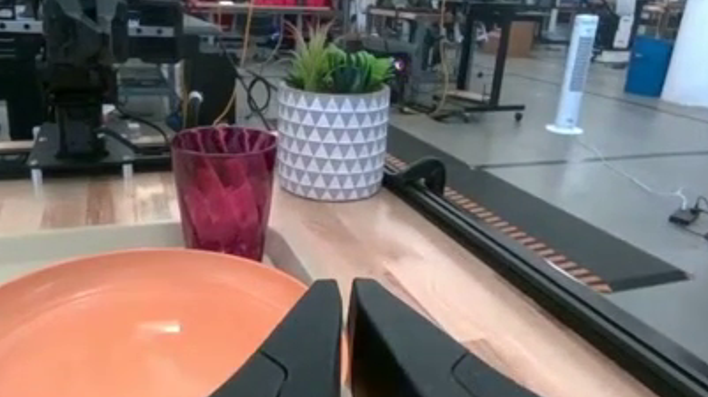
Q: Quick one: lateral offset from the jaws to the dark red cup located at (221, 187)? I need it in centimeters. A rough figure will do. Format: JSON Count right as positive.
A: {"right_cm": -6}
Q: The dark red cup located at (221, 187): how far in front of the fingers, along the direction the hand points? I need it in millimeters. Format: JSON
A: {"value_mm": 323}
